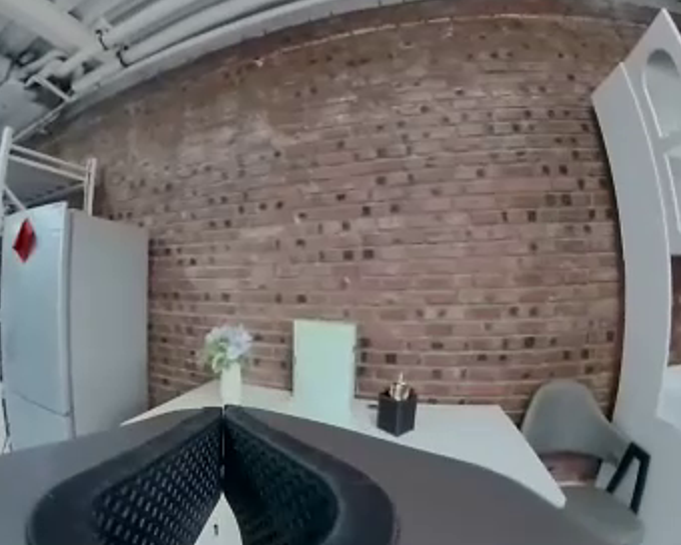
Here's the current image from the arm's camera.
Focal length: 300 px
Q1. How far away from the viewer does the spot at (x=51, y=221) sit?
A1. The range from the camera to the spot at (x=51, y=221) is 0.77 m.

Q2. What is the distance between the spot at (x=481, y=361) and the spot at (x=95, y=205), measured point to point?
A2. The distance of the spot at (x=481, y=361) from the spot at (x=95, y=205) is about 2.22 m.

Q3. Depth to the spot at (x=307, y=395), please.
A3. Judging by eye, the spot at (x=307, y=395) is 1.16 m from the camera.

